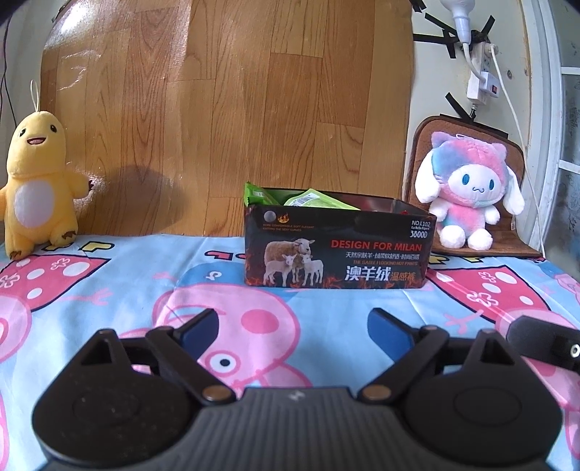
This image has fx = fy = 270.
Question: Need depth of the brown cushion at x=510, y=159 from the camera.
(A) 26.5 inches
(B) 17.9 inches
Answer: B

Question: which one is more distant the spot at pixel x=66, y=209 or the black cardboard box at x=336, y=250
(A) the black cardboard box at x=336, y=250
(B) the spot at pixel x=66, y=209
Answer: B

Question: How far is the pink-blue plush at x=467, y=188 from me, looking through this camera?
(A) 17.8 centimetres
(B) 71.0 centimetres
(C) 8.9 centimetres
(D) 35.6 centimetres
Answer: D

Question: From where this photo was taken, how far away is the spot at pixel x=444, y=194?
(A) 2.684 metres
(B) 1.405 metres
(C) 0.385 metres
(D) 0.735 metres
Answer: C

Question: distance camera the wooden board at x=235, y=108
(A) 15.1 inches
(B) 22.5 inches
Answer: A

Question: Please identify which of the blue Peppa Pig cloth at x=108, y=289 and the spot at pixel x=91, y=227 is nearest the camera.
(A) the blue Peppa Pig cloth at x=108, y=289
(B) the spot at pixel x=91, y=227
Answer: A

